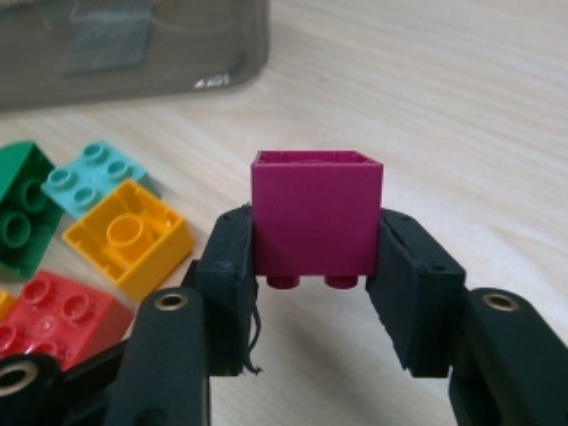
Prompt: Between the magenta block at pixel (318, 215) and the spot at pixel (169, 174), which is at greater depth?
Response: the spot at pixel (169, 174)

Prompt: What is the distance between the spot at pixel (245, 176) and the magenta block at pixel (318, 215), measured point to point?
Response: About 8.8 centimetres.

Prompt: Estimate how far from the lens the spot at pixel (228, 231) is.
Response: Roughly 8.7 centimetres from the viewpoint.

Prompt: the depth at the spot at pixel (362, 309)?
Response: Depth: 13.9 centimetres.

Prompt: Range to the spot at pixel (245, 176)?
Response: Around 17.4 centimetres.

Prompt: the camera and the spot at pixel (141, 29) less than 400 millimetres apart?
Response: Yes

